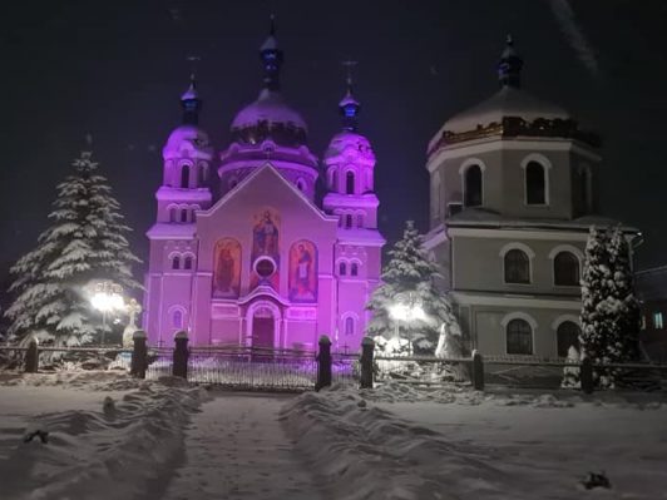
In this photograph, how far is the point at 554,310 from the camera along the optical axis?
30967 millimetres

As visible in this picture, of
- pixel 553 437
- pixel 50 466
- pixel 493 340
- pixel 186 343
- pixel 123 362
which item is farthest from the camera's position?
pixel 493 340

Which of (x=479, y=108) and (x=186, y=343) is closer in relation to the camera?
(x=186, y=343)

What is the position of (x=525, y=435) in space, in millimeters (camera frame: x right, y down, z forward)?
(3117, 3019, 11668)

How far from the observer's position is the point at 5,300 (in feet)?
186

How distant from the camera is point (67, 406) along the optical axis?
13.1 metres

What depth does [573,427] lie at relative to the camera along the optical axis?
12947mm

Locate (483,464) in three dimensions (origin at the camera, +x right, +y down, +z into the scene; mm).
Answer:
(1705, 2454, 8170)

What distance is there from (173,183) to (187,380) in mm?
29672

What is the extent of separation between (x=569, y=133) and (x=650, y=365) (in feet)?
51.2

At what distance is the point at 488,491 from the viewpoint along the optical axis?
6533 millimetres

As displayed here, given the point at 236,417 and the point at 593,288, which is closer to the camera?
the point at 236,417

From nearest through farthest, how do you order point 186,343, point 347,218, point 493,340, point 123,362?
point 186,343 < point 123,362 < point 493,340 < point 347,218

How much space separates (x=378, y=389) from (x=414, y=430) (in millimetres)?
9292

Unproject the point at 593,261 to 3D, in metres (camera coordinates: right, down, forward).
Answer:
(9.59, 0.41, 26.68)

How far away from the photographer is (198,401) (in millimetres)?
16514

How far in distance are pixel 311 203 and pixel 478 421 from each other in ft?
99.8

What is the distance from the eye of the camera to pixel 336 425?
36.7 feet

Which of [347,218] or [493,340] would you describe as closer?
[493,340]

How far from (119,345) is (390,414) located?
57.1 ft

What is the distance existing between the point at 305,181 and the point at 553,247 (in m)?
22.2

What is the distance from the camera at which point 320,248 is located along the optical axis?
4235cm

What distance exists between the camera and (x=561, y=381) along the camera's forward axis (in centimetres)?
2784
